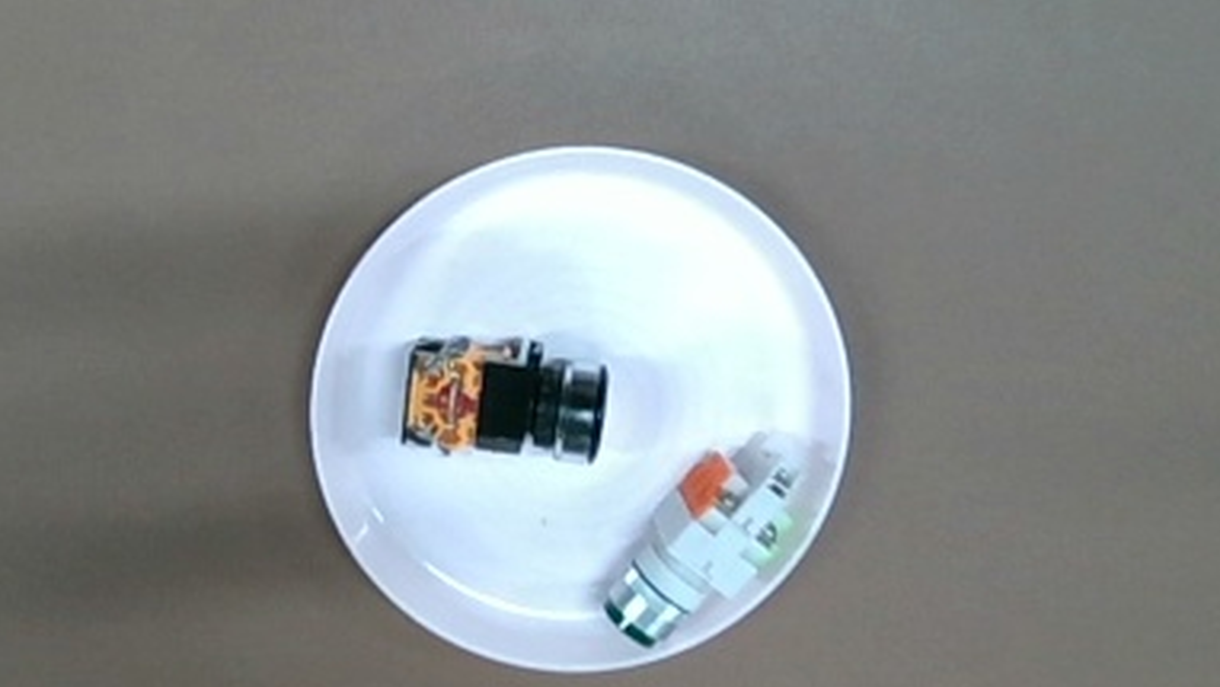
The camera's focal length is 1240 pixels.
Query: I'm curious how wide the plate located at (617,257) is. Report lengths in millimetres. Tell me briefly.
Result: 185 millimetres wide.
